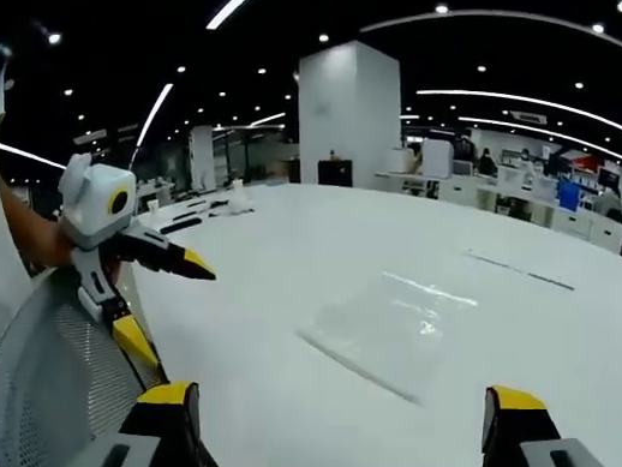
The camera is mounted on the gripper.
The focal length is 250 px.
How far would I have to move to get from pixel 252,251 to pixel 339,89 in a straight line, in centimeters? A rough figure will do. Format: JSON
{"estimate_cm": 257}
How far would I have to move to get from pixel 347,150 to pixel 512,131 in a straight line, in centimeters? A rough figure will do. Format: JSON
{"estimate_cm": 473}
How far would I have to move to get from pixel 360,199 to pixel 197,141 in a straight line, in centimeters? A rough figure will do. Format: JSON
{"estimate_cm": 537}
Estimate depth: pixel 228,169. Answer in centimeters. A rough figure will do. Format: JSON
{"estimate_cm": 552}
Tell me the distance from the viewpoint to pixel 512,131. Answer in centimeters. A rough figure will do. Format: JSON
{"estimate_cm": 415}
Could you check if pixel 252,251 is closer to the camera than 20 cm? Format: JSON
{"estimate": false}
